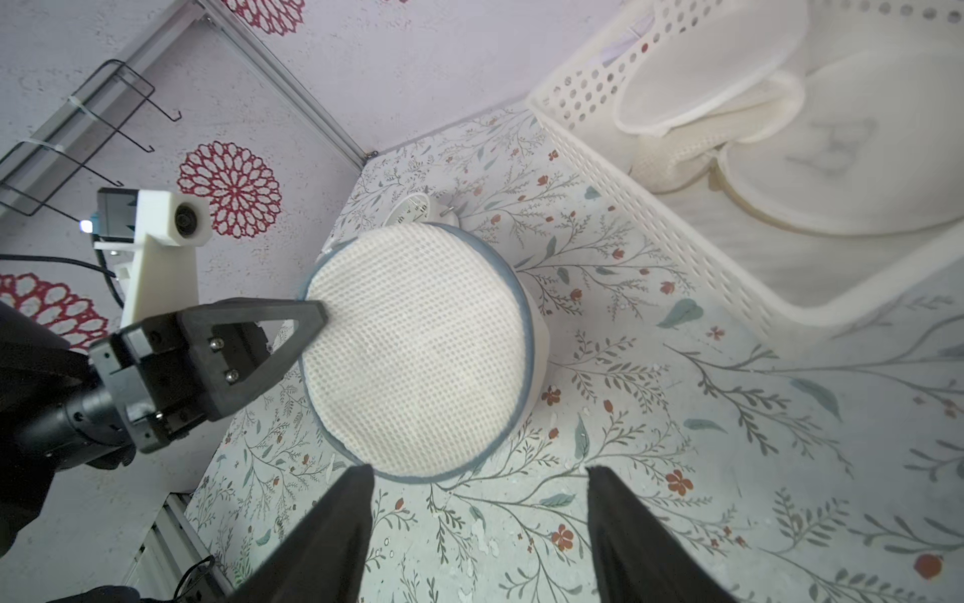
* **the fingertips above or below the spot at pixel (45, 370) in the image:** below
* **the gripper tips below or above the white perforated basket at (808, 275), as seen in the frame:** below
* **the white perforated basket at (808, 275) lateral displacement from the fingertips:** 9 in right
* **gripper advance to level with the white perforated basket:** 6 in
